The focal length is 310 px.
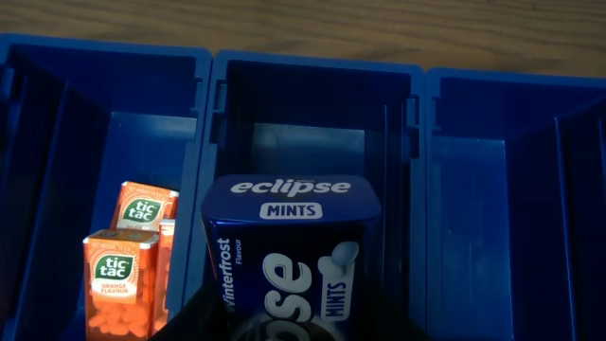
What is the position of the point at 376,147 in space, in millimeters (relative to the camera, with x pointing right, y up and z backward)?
(46, 16, -191)

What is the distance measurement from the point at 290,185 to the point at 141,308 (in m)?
0.152

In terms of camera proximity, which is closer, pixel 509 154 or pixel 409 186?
pixel 409 186

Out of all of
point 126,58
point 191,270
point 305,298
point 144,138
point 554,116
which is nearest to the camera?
point 305,298

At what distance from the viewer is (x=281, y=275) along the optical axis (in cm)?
6.3

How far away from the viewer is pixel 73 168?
178 millimetres

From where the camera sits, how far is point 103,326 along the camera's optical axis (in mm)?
172

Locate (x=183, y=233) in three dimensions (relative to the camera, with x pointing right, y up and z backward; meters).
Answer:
(-0.049, -0.025, -0.128)

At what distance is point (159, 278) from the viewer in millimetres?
169

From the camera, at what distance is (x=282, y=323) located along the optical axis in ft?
0.222

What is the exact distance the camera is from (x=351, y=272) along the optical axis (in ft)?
0.206

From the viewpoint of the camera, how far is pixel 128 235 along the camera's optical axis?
17.6cm

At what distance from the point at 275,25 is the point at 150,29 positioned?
0.095 meters

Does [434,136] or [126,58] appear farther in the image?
[434,136]

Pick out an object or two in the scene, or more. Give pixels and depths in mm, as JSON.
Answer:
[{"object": "orange boxes", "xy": [128, 256], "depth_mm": 169}, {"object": "dark blue mint tin", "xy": [288, 247], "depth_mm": 60}]

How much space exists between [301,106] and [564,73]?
0.696ft

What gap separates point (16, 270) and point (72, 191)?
0.152 ft

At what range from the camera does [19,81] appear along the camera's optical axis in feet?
0.473
